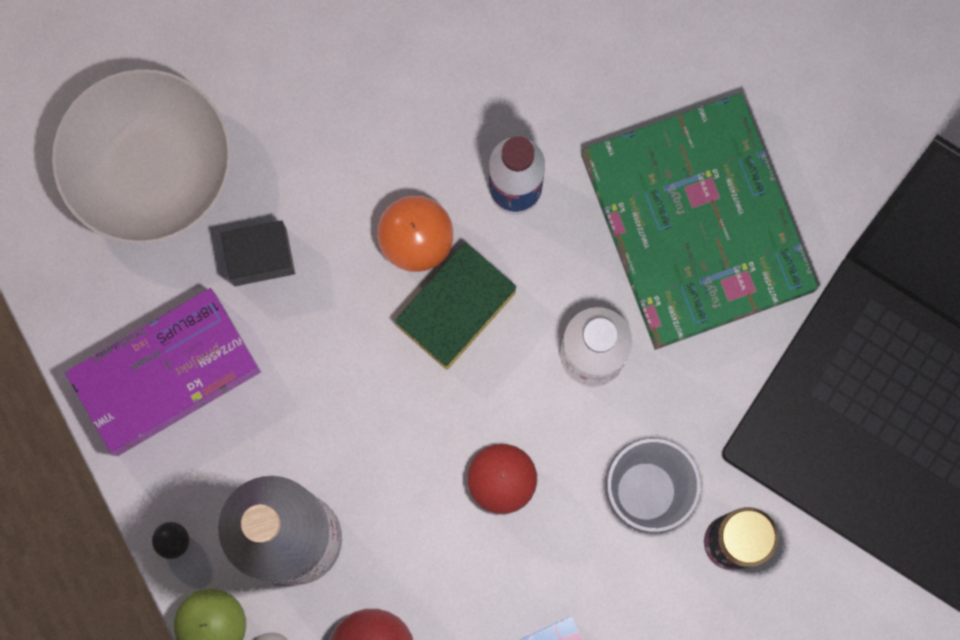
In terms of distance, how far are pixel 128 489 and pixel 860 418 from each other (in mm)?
705

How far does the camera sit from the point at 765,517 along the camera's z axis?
5.834ft

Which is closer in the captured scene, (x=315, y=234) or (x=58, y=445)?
(x=315, y=234)

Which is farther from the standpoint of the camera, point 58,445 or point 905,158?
point 58,445

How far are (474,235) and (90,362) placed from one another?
0.389 metres

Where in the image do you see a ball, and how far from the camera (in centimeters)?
[170, 540], 187.5 centimeters

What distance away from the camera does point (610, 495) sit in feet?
5.966

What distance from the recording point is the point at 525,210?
1.944 meters

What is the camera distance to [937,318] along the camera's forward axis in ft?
6.323

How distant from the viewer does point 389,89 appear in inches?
77.76

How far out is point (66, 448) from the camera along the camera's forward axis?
269.5 centimetres

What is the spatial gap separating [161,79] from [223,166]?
0.105 meters

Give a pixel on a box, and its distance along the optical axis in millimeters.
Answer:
[698,221], 1924 millimeters

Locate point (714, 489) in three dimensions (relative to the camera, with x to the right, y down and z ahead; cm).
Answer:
(22.5, 16.3, 191.6)

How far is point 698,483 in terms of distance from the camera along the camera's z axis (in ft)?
5.971

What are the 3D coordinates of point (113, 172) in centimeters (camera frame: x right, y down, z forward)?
(-35.9, -14.5, 195.9)

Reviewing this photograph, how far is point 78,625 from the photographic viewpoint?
2660 millimetres

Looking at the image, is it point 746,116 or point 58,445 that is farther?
point 58,445

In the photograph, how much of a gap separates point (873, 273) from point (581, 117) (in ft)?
1.058
